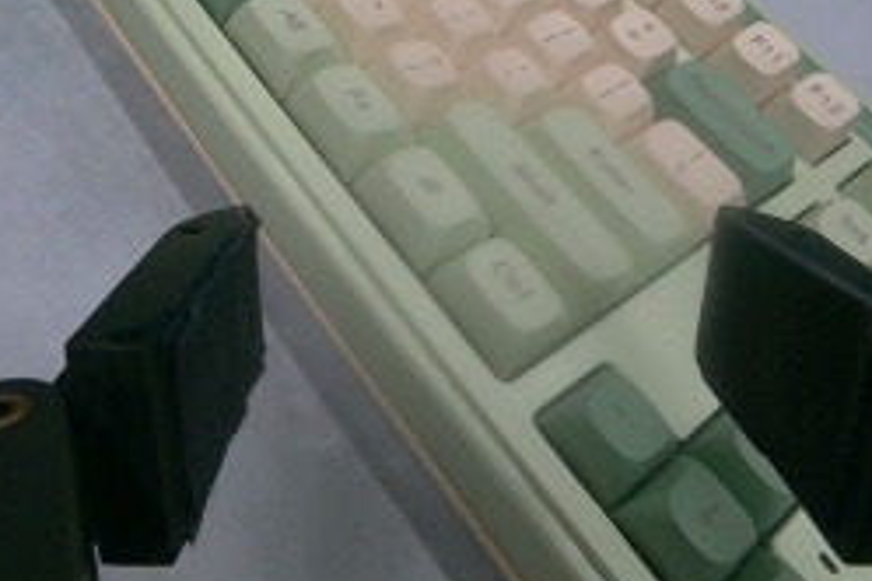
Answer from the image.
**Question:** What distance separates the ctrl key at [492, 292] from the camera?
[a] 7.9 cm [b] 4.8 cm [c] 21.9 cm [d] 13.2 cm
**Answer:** d

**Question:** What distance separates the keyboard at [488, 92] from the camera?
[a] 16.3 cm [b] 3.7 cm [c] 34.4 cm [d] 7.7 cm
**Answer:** a

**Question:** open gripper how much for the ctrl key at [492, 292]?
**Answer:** 2.2 cm

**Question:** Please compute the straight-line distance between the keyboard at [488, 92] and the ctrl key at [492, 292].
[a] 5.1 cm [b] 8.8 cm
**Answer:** a

